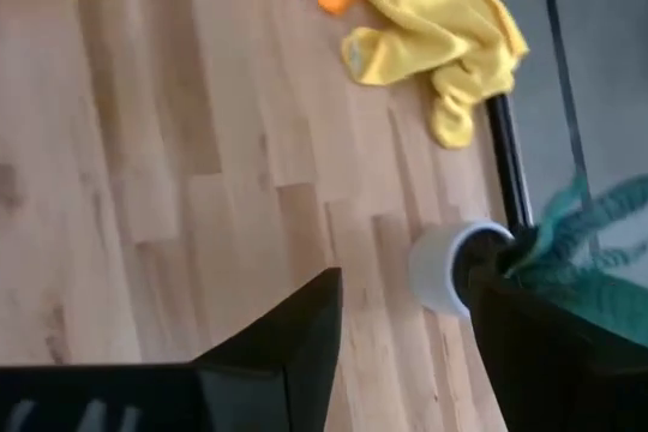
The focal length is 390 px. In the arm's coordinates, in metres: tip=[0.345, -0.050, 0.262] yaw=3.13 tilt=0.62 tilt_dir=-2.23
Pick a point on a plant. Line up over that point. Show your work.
Plant: at (625, 307)
Going straight down, the gripper lands at: (267, 268)
Offset right in the image ≈ 0.252 m
Offset up in the image ≈ -0.028 m
Image right, in the arm's axes = (cos(yaw), sin(yaw)) = (cos(3.13), sin(3.13)) = (-1.000, 0.012)
Image up, in the arm's axes = (-sin(yaw), cos(yaw)) = (-0.012, -1.000)
Move = offset right · image right + offset up · image up = 0.252 · (-1.000, 0.012) + (-0.028) · (-0.012, -1.000) = (-0.252, 0.031) m
Goal = tip + move = (0.345, -0.050) + (-0.252, 0.031) = (0.093, -0.019) m
Distance to move = √((-0.252)² + 0.031²) = 0.254 m
Lined up to begin with (within 0.02 m)? 0.254 ≥ 0.02, so no
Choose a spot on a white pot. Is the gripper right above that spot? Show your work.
White pot: at (436, 246)
Going straight down, the gripper lands at: (267, 268)
Offset right in the image ≈ 0.158 m
Offset up in the image ≈ 0.023 m
Image right, in the arm's axes = (cos(yaw), sin(yaw)) = (cos(3.13), sin(3.13)) = (-1.000, 0.012)
Image up, in the arm's axes = (-sin(yaw), cos(yaw)) = (-0.012, -1.000)
Move = offset right · image right + offset up · image up = 0.158 · (-1.000, 0.012) + 0.023 · (-0.012, -1.000) = (-0.158, -0.021) m
Goal = tip + move = (0.345, -0.050) + (-0.158, -0.021) = (0.187, -0.071) m
Distance to move = √((-0.158)² + (-0.021)²) = 0.159 m
Lined up (within 0.02 m)? 0.159 ≥ 0.02, so no
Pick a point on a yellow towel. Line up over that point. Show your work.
Yellow towel: at (453, 36)
Going straight down, the gripper lands at: (267, 268)
Offset right in the image ≈ 0.169 m
Offset up in the image ≈ 0.239 m
Image right, in the arm's axes = (cos(yaw), sin(yaw)) = (cos(3.13), sin(3.13)) = (-1.000, 0.012)
Image up, in the arm's axes = (-sin(yaw), cos(yaw)) = (-0.012, -1.000)
Move = offset right · image right + offset up · image up = 0.169 · (-1.000, 0.012) + 0.239 · (-0.012, -1.000) = (-0.172, -0.237) m
Goal = tip + move = (0.345, -0.050) + (-0.172, -0.237) = (0.173, -0.287) m
Distance to move = √((-0.172)² + (-0.237)²) = 0.293 m
Lined up to begin with (within 0.02 m)? 0.293 ≥ 0.02, so no
